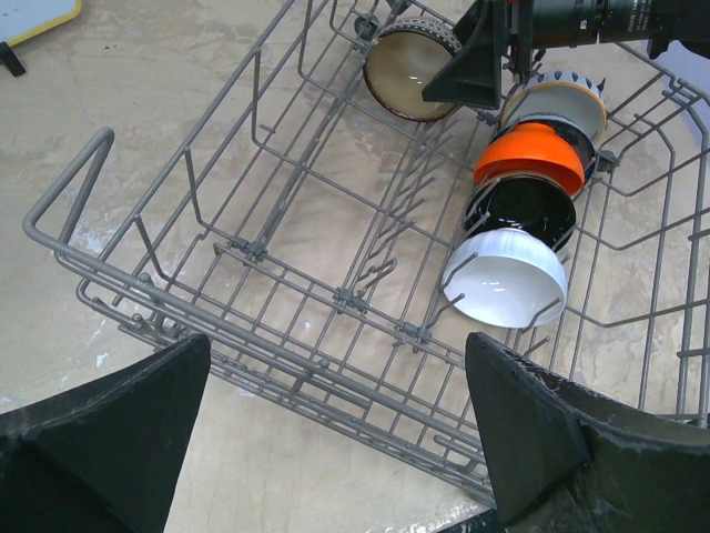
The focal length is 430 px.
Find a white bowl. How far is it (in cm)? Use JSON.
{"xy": [516, 277], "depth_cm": 41.9}
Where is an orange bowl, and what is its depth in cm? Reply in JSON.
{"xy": [530, 149], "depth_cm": 42.0}
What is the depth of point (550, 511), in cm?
8.4
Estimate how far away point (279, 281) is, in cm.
44.9
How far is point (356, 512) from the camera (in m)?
0.400
